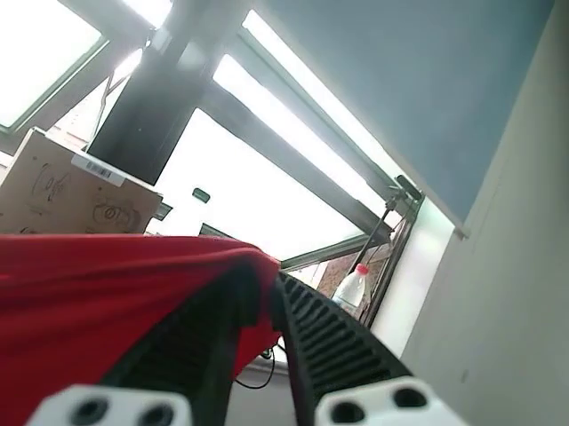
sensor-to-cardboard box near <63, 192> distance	50 centimetres
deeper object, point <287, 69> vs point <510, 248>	point <510, 248>
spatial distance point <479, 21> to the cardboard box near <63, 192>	75 centimetres
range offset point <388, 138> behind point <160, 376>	52 centimetres
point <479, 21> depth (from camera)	75 centimetres
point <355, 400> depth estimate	7 centimetres
